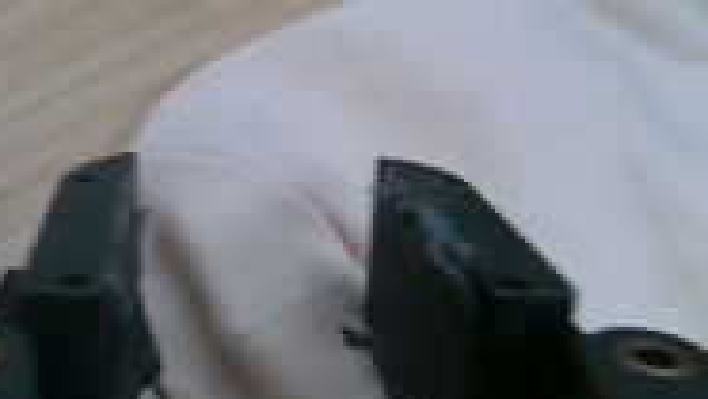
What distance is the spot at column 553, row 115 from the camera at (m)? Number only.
0.163
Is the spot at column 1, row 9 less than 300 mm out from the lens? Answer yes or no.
Yes.
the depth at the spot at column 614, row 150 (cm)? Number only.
16.7
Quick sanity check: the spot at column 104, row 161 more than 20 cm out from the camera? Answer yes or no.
No.
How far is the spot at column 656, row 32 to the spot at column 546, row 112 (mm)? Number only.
49
